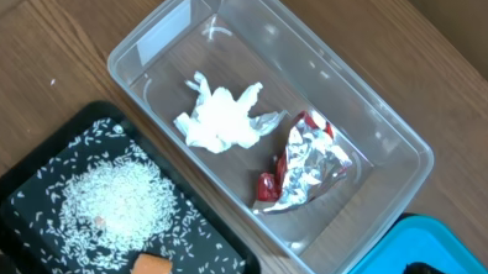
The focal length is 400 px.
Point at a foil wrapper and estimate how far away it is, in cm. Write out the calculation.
Position in the image: (314, 163)
Endpoints: (278, 158), (329, 189)
Span in the image = √((329 − 278)² + (189 − 158)²) = 60 px
True span ≈ 6.9 cm
Distance = focal length × true span / span in the image = 400 × 6.9 / 60 = 46.0 cm
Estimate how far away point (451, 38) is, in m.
0.561
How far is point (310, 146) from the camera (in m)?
0.445
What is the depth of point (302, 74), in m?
0.484
